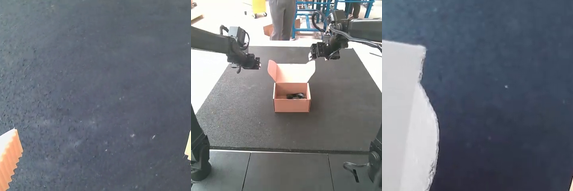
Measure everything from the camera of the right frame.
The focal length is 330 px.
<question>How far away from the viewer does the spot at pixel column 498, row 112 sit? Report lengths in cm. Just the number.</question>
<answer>32.5</answer>
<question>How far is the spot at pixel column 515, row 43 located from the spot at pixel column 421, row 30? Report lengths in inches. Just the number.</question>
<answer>4.1</answer>
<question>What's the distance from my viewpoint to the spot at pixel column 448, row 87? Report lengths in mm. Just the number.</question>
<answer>336</answer>
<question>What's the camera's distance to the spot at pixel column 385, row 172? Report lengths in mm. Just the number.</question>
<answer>205</answer>
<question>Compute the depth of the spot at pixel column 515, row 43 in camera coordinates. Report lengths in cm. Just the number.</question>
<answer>34.8</answer>
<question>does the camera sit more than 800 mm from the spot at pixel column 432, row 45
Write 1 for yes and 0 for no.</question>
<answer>0</answer>
